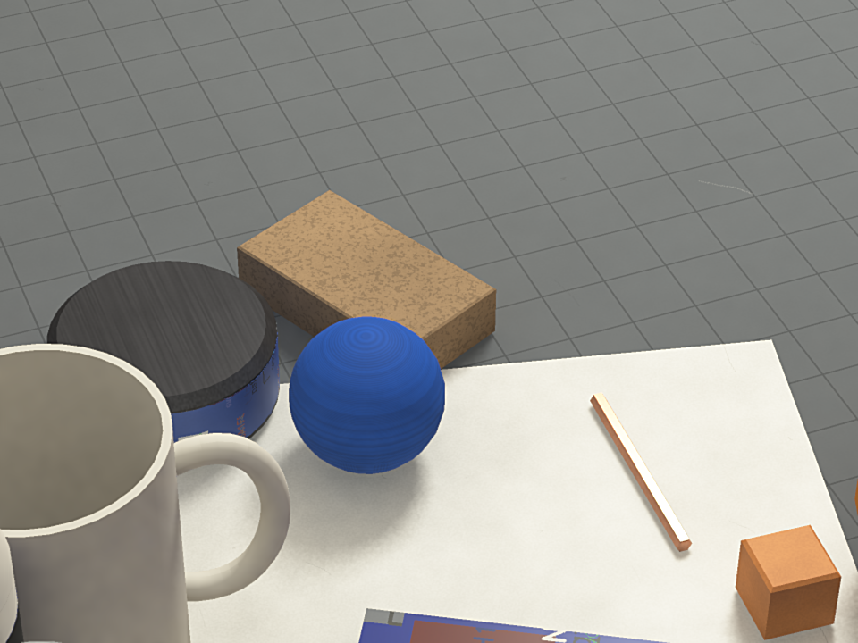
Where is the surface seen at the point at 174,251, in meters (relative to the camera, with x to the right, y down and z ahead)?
(-0.103, -0.028, 1.018)

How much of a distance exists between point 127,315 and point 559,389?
16.5 centimetres

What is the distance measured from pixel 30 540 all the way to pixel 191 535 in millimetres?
149

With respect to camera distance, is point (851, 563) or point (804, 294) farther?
point (804, 294)

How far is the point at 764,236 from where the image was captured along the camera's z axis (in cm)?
102.7

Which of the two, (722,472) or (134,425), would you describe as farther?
(722,472)

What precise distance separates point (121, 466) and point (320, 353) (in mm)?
91

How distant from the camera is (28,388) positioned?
82.2 centimetres

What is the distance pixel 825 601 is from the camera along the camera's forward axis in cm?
85.2

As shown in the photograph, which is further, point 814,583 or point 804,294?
point 804,294

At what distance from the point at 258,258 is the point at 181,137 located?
0.12 meters

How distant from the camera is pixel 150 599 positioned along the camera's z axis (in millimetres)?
793

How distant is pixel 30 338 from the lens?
0.98 meters

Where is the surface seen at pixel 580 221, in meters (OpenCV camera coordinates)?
(0.062, -0.041, 1.034)

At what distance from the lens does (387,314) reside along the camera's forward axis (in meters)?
0.95

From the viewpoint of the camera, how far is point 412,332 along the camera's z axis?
2.966 ft

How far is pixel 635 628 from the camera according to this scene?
86.1cm
